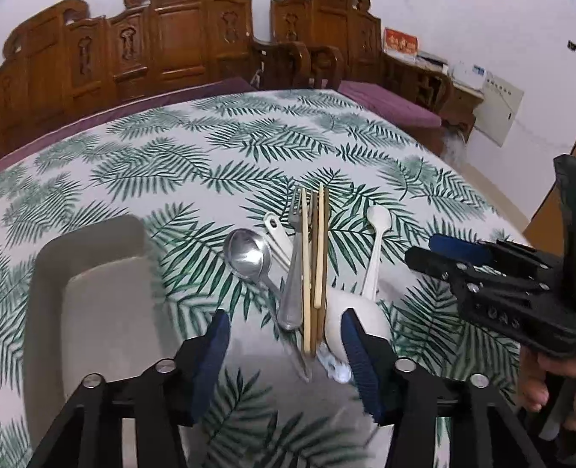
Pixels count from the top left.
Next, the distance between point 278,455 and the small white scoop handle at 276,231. 203 millimetres or so.
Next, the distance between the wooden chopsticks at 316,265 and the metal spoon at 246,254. 63 millimetres or so.
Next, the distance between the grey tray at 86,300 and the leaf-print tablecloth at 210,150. 286 millimetres or so.
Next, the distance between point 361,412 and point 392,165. 375 millimetres or so.
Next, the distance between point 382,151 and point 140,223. 407 millimetres or so.
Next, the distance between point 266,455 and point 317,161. 368 millimetres or so.
